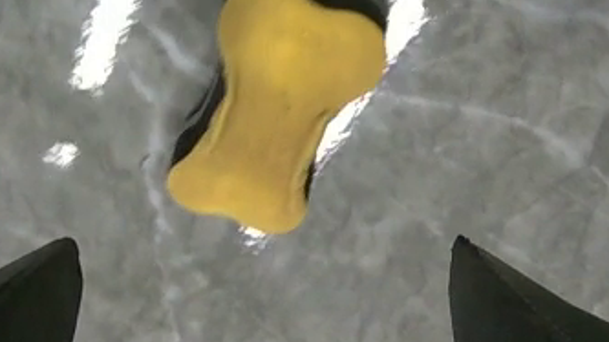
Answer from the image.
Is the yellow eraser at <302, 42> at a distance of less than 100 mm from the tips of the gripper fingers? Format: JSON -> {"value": true}
